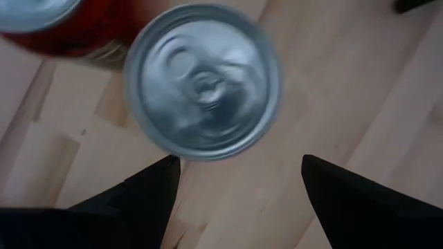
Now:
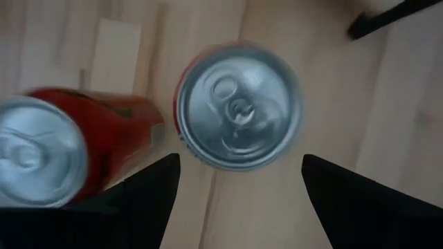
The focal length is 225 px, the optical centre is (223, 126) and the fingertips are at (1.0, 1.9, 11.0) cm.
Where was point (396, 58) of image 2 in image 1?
[434, 45]
